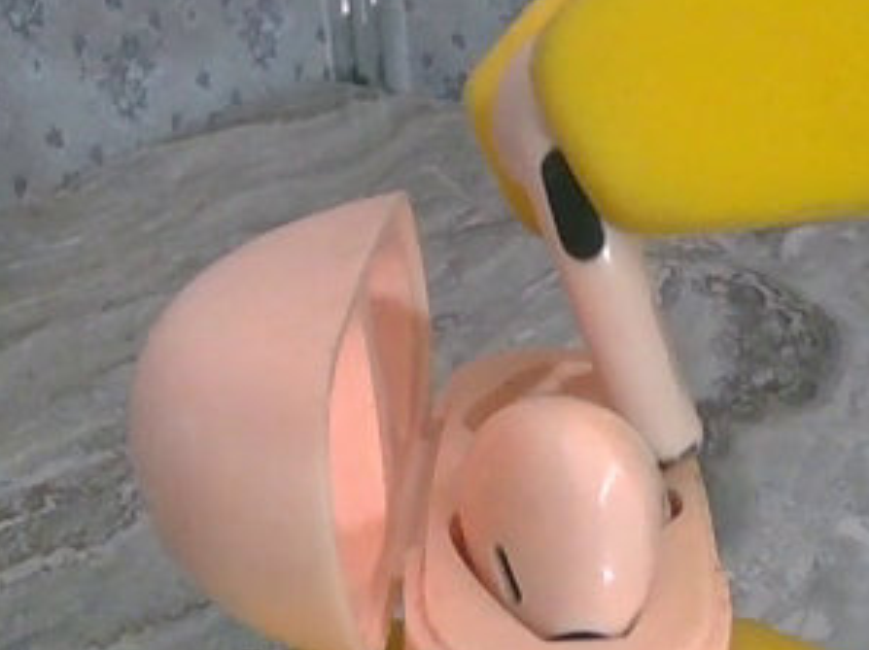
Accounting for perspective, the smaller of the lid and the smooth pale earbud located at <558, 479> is the smooth pale earbud.
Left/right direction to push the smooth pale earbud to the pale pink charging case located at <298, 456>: left.
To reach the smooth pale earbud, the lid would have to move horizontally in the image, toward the right.
